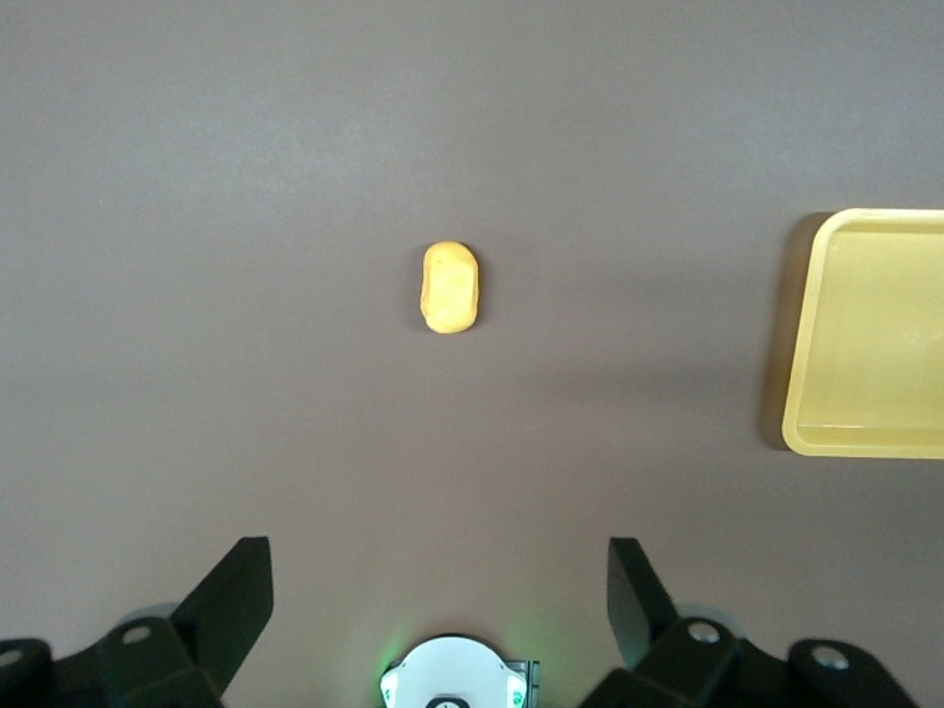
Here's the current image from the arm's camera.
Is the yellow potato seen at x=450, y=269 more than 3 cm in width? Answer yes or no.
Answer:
Yes
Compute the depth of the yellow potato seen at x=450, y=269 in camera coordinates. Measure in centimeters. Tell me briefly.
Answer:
The camera sees the yellow potato seen at x=450, y=269 at a depth of 54.6 cm.
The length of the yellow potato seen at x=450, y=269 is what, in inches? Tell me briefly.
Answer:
At full length, the yellow potato seen at x=450, y=269 measures close to 3.4 in.
